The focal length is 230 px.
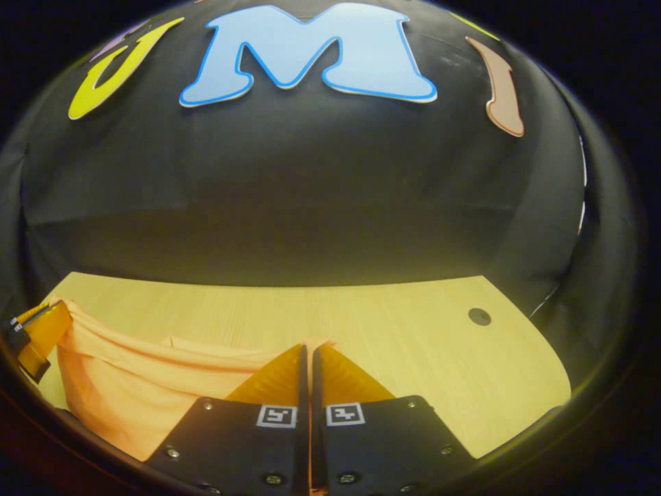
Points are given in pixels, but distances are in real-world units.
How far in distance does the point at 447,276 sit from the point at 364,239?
0.805 feet

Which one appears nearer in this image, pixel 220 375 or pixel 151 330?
pixel 220 375

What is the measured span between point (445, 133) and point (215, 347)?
18.73 inches

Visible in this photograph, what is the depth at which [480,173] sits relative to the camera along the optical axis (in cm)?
30.4

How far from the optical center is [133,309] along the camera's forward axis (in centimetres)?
24.7

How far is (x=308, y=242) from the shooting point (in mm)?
333

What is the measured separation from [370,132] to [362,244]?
0.635 feet

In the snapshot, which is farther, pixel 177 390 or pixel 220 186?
pixel 220 186

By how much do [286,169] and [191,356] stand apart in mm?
291

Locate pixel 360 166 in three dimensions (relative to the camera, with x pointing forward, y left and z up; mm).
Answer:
(277, -42, 124)

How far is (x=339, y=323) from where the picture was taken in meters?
0.314

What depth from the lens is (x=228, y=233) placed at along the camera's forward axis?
11.84 inches

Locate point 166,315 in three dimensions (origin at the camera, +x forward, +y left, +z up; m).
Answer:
(0.261, 0.256, -0.121)

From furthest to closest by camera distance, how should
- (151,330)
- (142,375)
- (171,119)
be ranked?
1. (151,330)
2. (171,119)
3. (142,375)

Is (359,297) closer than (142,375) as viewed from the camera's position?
No

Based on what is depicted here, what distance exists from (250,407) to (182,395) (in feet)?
0.610

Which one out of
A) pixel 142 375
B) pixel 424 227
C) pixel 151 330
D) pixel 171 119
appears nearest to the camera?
pixel 142 375

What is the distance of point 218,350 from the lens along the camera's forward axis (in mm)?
227

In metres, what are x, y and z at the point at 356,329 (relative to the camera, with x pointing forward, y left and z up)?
(0.304, -0.040, -0.136)

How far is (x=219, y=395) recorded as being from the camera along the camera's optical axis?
159 mm

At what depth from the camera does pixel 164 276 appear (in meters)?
0.321

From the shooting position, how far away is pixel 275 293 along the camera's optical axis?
36.2cm

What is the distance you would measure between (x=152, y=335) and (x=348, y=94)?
0.465 meters
